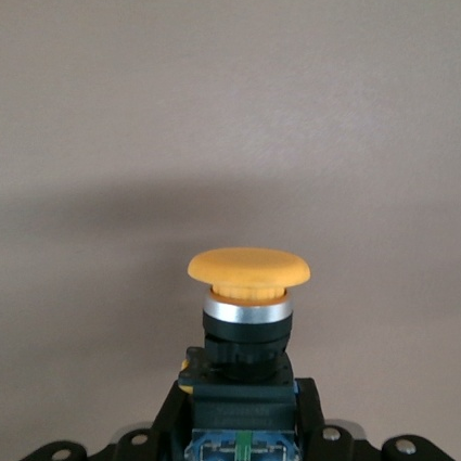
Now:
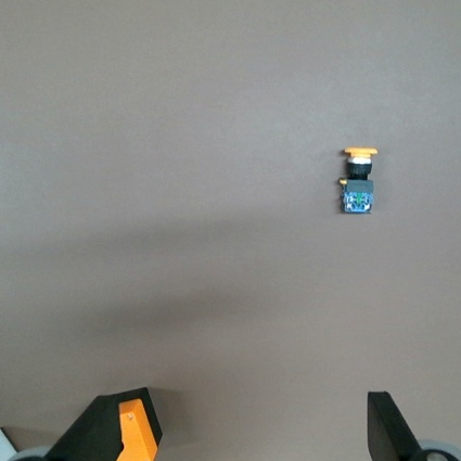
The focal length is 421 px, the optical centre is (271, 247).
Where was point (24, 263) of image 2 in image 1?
out of view
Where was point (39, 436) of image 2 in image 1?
out of view
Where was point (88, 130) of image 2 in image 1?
out of view
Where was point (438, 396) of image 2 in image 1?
out of view
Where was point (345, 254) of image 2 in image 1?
hidden
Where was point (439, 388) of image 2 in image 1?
out of view
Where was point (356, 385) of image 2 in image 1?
out of view
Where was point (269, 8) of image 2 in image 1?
out of view
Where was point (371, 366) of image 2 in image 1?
out of view
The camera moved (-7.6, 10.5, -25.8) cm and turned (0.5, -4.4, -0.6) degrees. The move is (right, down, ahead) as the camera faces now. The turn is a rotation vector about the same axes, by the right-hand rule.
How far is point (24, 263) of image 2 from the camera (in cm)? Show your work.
In image 1: out of view, so can't triangulate
Depth ≈ 53.4 cm
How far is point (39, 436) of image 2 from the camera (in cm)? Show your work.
In image 1: out of view, so can't triangulate
Depth ≈ 57.4 cm
